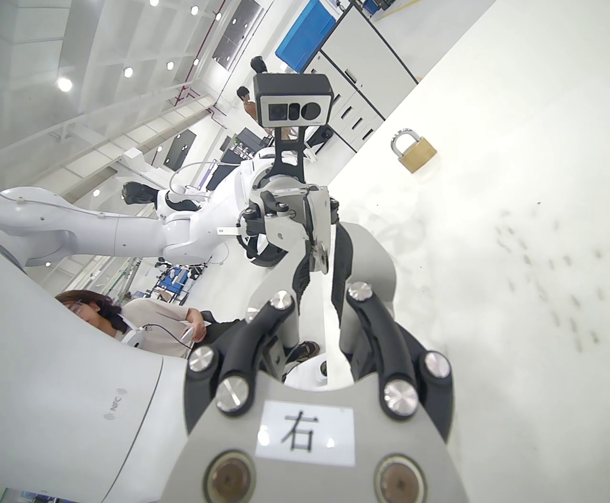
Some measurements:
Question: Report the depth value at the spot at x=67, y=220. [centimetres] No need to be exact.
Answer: 35

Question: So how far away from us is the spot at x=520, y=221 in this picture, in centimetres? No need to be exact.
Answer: 18

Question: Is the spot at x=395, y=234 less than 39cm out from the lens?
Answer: Yep.

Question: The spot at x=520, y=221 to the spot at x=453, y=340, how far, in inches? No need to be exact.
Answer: 4

